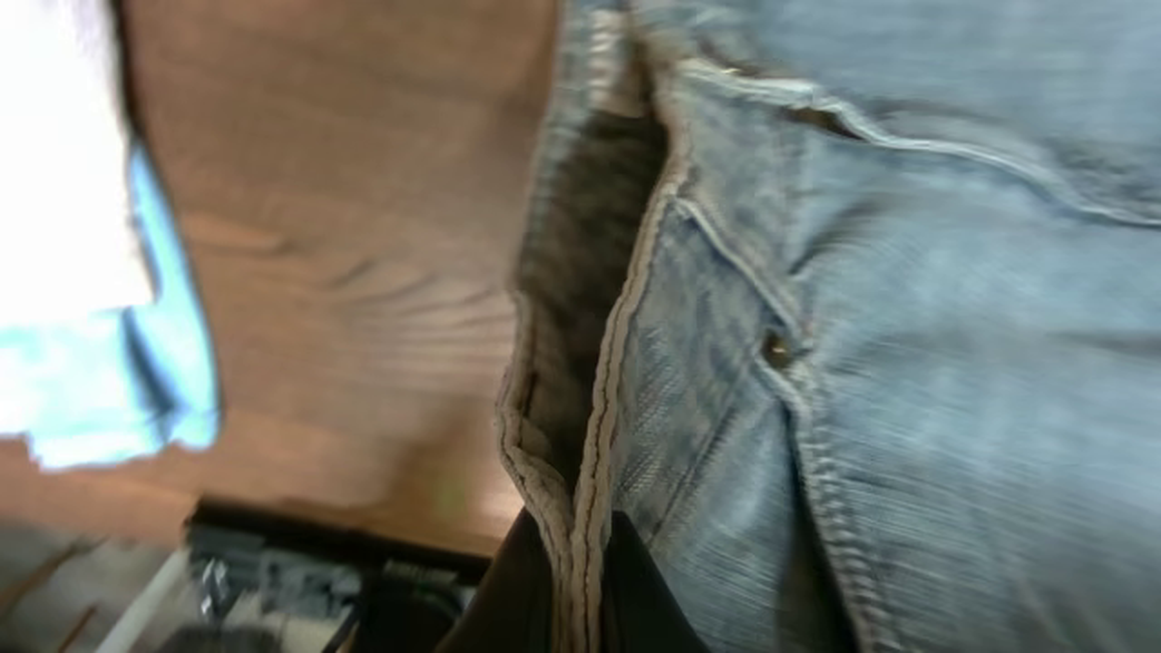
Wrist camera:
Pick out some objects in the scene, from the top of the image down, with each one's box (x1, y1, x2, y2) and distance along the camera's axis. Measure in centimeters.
1. white cloth: [0, 0, 152, 326]; 26.4 cm
2. light blue cloth: [0, 147, 220, 470]; 30.4 cm

